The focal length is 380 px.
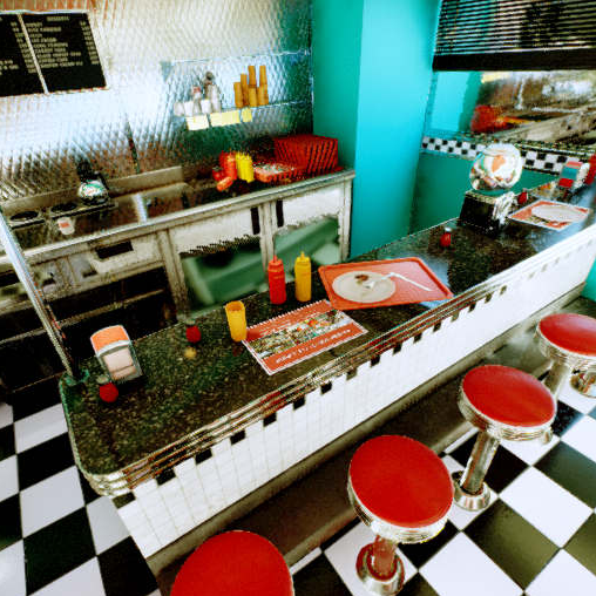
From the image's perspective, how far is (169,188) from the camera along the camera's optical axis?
11.7 ft

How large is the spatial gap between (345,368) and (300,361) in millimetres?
197

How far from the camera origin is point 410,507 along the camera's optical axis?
1.27 meters

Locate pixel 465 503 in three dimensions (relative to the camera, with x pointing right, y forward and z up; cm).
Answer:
(92, 206, -114)

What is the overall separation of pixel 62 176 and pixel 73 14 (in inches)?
45.2

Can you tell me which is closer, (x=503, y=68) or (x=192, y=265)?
(x=192, y=265)

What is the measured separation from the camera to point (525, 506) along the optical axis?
2087 mm

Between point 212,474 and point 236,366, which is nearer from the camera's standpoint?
point 236,366

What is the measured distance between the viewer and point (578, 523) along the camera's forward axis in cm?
201

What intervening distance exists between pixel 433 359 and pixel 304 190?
1.96 metres

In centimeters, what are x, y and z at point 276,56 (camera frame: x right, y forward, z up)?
(-22, 379, 234)

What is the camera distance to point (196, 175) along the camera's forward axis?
375 cm

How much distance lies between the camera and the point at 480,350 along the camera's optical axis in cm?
278

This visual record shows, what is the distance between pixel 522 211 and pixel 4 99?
3757 mm

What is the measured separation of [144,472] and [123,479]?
0.06 m

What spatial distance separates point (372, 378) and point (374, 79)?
3003 mm

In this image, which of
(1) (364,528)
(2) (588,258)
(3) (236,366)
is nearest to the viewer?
(3) (236,366)

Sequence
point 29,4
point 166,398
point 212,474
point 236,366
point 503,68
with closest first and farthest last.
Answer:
point 166,398 < point 236,366 < point 212,474 < point 29,4 < point 503,68

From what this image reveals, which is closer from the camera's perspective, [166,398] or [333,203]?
[166,398]

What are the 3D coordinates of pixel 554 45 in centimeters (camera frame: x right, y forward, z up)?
(201, 320, 198)

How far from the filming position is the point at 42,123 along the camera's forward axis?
2.90m

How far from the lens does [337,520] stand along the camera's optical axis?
190 cm

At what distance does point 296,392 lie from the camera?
138cm
